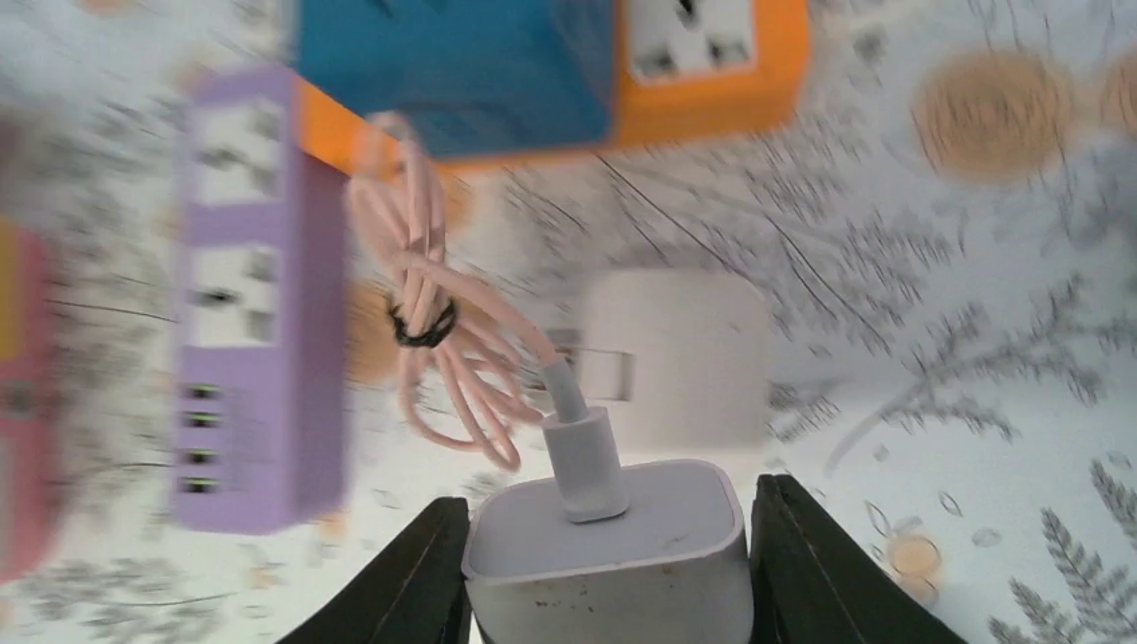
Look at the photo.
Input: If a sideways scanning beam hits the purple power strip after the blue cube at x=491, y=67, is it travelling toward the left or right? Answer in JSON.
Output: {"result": "left"}
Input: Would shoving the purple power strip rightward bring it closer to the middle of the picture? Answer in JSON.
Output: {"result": "yes"}
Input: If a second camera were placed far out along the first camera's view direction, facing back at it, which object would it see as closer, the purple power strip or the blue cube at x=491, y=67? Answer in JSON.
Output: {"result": "the purple power strip"}
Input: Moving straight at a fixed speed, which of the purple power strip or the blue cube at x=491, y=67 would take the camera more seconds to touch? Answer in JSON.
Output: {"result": "the purple power strip"}
